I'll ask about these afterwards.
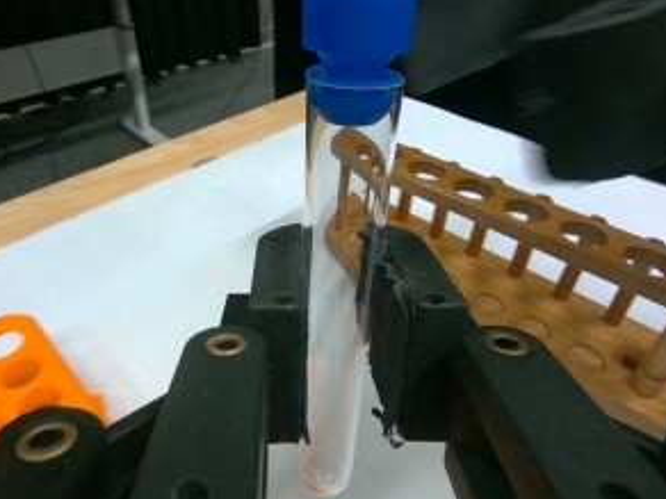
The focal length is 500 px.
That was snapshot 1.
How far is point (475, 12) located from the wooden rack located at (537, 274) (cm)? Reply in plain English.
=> Somewhere around 24.7 cm.
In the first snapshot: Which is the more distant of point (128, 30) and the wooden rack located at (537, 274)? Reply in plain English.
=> Point (128, 30) is farther.
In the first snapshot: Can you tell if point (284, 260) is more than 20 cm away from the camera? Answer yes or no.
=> no
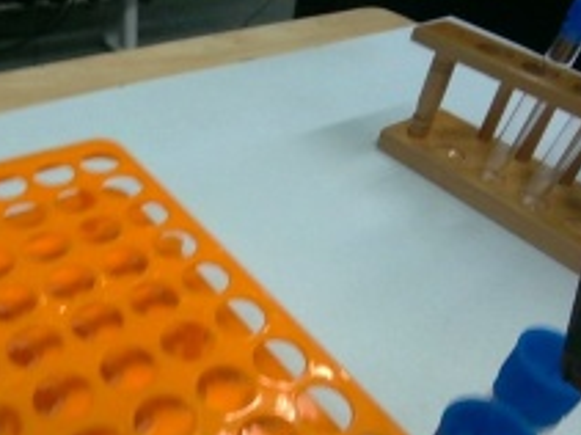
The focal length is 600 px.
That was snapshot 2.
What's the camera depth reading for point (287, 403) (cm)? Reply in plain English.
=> Estimated at 18.7 cm.
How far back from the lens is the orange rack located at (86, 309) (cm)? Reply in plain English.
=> It's roughly 20.3 cm from the lens.
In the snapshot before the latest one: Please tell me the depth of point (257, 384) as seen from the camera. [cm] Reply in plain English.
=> 6.3 cm.
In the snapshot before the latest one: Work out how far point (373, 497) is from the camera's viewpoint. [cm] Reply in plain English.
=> Approximately 23.0 cm.
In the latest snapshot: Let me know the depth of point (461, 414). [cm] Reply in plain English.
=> About 10.9 cm from the camera.
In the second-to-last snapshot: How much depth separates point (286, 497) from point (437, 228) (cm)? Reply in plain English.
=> by 13.4 cm
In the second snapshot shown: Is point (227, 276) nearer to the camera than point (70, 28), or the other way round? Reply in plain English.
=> Point (227, 276) is in front.
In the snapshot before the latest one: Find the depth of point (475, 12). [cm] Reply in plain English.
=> I'd say 12.7 cm.
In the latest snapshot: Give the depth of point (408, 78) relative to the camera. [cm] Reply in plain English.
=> It's about 53.1 cm away.
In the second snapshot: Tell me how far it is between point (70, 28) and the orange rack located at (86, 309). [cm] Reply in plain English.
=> Straight line: 207.7 cm.
